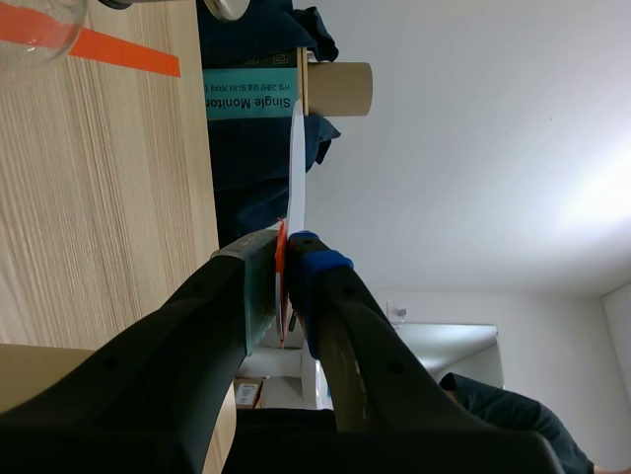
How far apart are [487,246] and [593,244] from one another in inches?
17.88

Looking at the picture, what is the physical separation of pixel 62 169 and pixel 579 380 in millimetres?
2660

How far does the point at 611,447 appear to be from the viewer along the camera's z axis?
2018mm

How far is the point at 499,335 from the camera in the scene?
7.619 ft

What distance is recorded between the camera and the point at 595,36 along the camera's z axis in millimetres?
917

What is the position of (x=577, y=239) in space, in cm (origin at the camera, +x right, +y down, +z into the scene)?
(115.2, 2.1, 171.9)

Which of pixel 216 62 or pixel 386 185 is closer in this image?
pixel 216 62

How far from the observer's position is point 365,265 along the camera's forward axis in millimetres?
2173

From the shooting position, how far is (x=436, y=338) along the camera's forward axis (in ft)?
8.15

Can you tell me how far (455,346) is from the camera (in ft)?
8.25

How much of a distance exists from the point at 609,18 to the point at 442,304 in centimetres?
182.7

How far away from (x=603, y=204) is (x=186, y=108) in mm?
1615

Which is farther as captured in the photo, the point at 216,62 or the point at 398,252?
the point at 398,252

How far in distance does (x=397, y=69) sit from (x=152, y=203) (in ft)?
2.89

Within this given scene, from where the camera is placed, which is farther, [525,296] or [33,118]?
[525,296]

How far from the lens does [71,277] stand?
0.25 meters

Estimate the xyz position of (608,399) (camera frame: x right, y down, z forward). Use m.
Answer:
(1.586, 0.908, 2.100)

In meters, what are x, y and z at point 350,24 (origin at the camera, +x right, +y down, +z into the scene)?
(0.071, -0.516, 0.939)

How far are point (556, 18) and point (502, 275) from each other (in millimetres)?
1508

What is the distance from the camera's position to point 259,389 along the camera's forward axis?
2174 mm

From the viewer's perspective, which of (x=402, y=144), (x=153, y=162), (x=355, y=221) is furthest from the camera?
(x=355, y=221)

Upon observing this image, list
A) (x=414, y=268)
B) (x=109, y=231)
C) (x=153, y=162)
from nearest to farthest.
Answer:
(x=109, y=231), (x=153, y=162), (x=414, y=268)

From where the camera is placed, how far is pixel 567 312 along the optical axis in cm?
229.9
